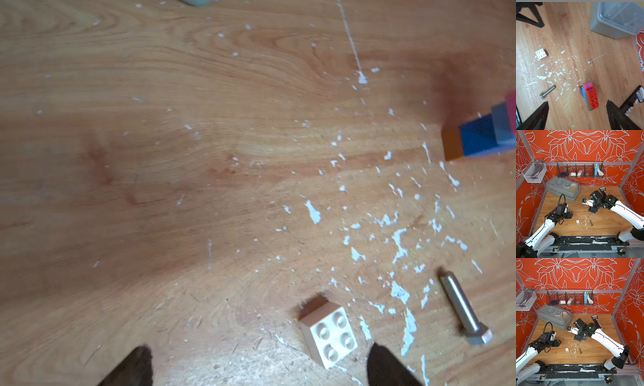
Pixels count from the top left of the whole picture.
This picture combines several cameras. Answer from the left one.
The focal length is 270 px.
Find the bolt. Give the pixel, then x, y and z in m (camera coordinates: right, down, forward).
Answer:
[463, 307], at (0.196, 0.102, 0.257)

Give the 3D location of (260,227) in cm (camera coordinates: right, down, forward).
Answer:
(0.3, 2.6, 21.7)

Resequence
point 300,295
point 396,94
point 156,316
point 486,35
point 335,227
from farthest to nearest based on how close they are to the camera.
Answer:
point 486,35 → point 396,94 → point 335,227 → point 300,295 → point 156,316

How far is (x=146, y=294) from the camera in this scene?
0.182 meters

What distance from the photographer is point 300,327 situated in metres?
0.213

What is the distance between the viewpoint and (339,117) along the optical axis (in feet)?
0.853

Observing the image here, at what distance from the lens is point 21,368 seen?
0.154 meters

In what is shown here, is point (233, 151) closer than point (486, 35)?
Yes

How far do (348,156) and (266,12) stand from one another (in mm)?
141

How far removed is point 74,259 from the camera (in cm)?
17.2

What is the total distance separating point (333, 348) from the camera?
19.9cm

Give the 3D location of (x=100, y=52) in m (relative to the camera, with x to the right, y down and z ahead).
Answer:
(-0.112, -0.094, 0.198)

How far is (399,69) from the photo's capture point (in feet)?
0.972

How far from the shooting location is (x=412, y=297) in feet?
0.839

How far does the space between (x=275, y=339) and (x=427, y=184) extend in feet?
0.694

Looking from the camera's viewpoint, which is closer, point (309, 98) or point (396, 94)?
point (309, 98)

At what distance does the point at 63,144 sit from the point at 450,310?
359mm

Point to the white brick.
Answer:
[328,335]

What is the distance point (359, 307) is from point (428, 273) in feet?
0.286
